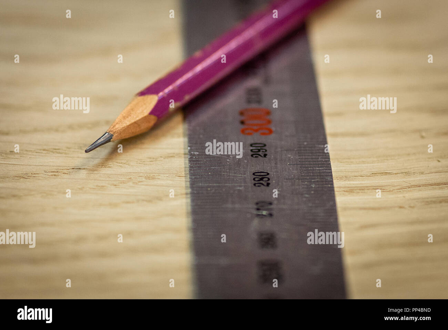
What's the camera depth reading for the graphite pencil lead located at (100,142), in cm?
11.8
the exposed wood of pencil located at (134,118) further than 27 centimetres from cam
no
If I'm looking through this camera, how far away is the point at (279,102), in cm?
13.2
